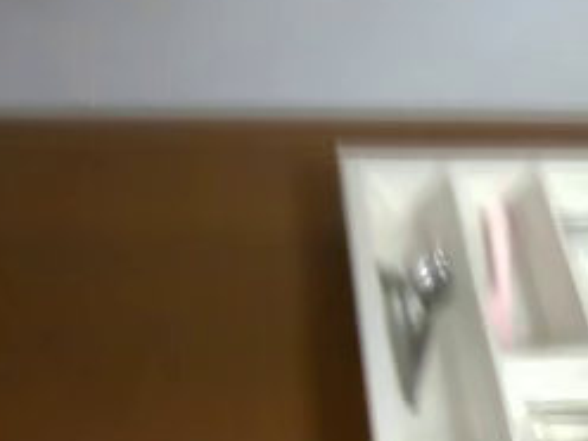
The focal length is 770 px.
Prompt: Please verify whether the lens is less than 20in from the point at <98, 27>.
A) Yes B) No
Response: B) No

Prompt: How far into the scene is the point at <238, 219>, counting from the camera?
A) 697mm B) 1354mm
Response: A) 697mm

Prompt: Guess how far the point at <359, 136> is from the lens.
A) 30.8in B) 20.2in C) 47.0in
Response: A) 30.8in

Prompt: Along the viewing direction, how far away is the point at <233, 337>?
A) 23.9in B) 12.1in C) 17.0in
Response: A) 23.9in

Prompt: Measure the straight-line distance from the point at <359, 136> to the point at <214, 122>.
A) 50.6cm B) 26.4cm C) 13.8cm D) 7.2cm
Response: C) 13.8cm

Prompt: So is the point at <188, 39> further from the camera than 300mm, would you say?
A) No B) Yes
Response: B) Yes

